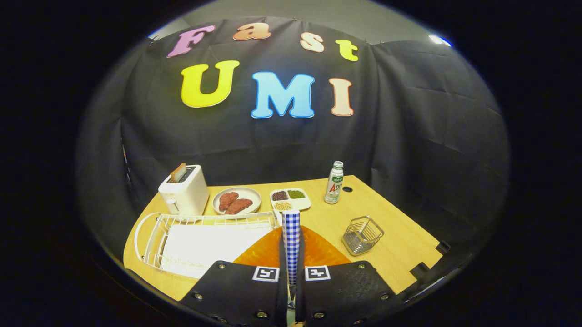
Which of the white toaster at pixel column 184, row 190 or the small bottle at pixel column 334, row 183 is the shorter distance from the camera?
The white toaster
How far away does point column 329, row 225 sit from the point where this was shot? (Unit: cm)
46.5cm
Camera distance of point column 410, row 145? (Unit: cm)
73.5cm
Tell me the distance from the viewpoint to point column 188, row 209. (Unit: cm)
37.6cm
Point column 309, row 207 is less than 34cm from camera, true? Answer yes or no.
No
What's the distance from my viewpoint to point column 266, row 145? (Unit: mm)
785mm
